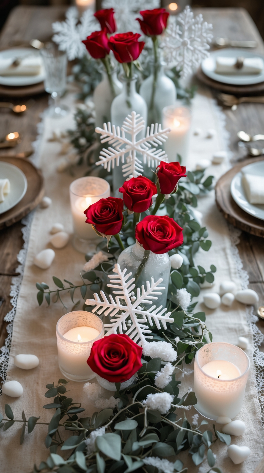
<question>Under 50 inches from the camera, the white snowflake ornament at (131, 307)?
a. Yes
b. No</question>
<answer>a</answer>
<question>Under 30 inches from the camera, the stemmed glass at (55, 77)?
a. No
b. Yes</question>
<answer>a</answer>
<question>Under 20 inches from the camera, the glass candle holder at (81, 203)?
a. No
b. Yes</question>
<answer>a</answer>
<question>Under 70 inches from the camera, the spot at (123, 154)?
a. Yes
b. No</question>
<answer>a</answer>
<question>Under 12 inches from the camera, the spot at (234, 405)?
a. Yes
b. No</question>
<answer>b</answer>
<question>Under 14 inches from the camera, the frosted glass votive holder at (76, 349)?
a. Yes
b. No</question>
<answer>b</answer>
